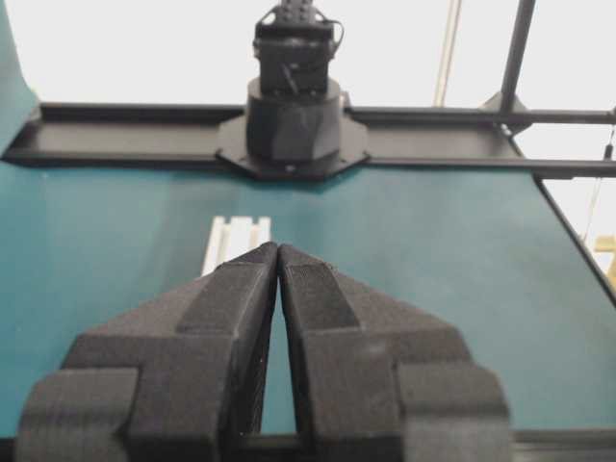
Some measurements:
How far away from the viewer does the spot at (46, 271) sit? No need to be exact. 0.63 meters
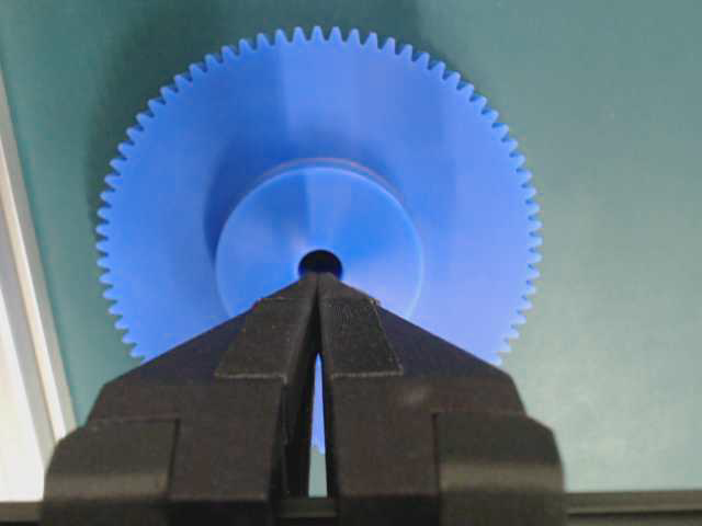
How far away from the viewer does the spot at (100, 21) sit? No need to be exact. 0.19 meters
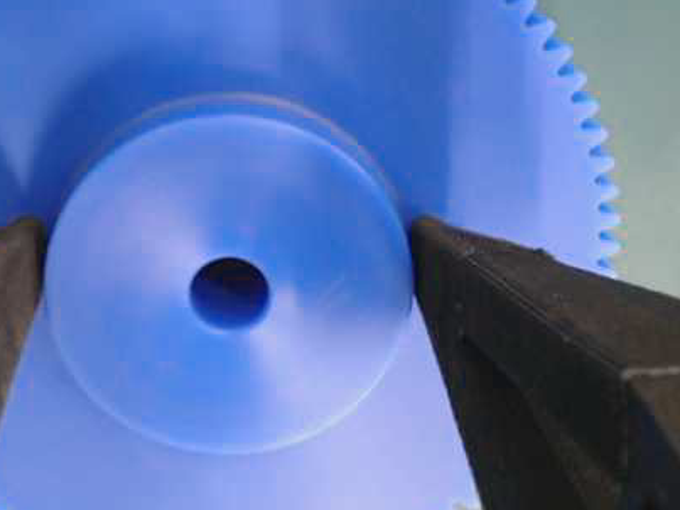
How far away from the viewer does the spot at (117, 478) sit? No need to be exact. 0.18 meters
